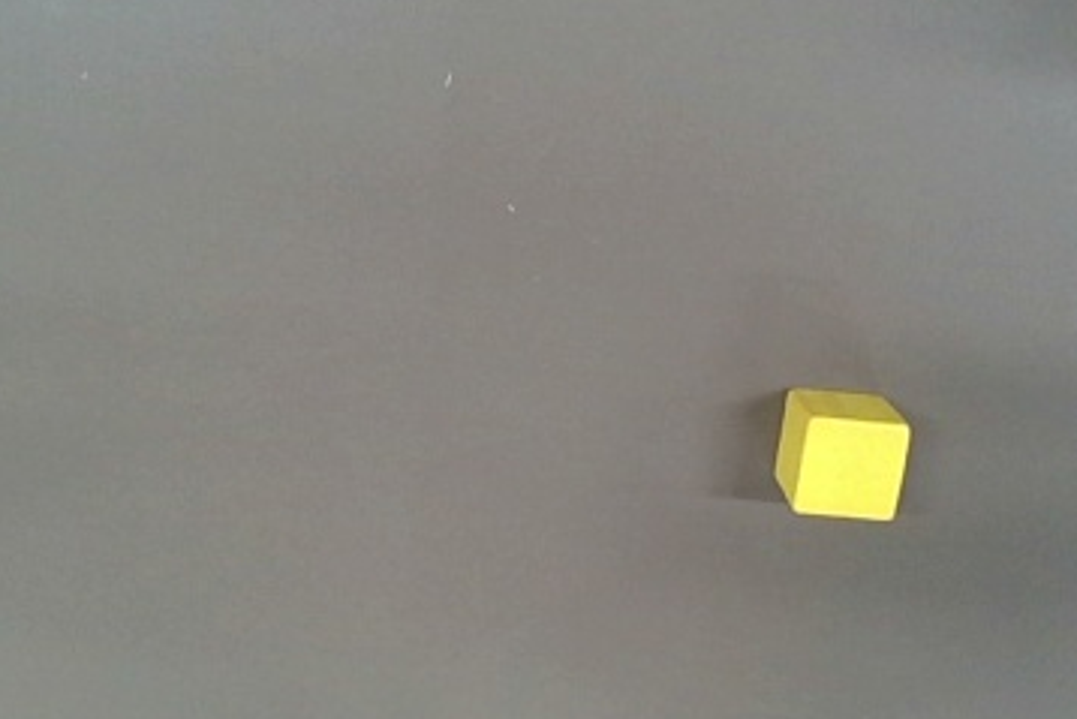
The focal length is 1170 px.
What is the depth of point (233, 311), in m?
0.586
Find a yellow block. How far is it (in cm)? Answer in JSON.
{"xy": [843, 440], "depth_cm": 54.8}
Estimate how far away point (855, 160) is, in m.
0.563
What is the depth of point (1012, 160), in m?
0.562
